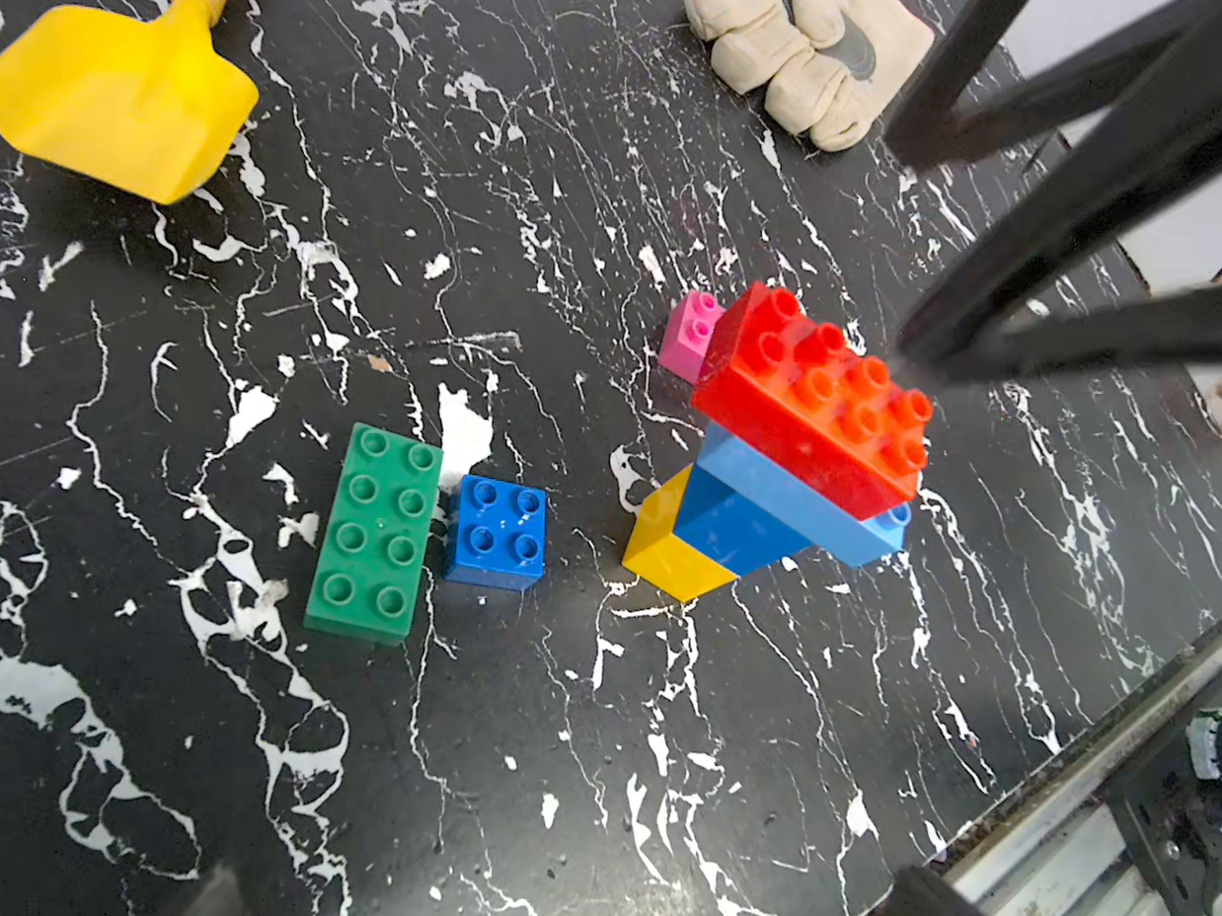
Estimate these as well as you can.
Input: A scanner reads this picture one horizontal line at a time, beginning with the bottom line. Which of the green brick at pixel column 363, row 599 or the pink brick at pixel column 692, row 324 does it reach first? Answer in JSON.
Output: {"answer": "the green brick"}
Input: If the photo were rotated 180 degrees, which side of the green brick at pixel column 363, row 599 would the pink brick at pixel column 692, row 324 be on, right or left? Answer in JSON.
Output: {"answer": "left"}
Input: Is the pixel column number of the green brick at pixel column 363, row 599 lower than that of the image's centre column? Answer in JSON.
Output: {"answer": "yes"}
